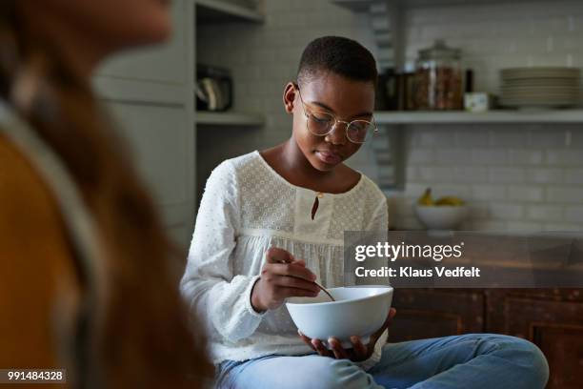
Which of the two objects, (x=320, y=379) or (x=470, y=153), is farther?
(x=470, y=153)

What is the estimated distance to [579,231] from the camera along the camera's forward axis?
11.7ft

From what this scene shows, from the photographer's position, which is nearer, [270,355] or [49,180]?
[49,180]

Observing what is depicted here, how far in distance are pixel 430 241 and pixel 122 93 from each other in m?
1.30

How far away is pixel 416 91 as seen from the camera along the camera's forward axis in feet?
11.8

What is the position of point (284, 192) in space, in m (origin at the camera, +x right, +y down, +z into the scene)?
(-0.02, -0.01, 2.12)

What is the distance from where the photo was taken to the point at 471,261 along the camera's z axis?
3.13 meters

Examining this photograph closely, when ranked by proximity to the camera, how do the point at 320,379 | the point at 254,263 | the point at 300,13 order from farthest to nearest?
the point at 300,13 → the point at 254,263 → the point at 320,379

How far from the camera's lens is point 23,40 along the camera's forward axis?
72cm

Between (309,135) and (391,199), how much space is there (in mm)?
1934

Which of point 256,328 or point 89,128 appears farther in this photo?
point 256,328

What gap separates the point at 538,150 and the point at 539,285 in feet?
2.51

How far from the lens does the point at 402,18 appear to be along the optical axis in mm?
3830

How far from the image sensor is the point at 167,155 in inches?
137

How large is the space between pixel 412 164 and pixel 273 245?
77.8 inches

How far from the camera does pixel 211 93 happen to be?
3.87 meters

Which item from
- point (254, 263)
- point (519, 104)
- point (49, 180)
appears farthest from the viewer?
point (519, 104)

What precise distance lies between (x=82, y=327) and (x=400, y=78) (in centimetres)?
307

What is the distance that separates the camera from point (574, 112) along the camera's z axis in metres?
3.33

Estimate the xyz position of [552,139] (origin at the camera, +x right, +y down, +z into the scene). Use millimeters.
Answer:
(1170, -246, 3670)

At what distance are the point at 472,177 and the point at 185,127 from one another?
134 centimetres

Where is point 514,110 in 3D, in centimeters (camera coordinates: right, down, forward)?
(94, -36, 345)

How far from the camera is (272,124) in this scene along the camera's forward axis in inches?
164
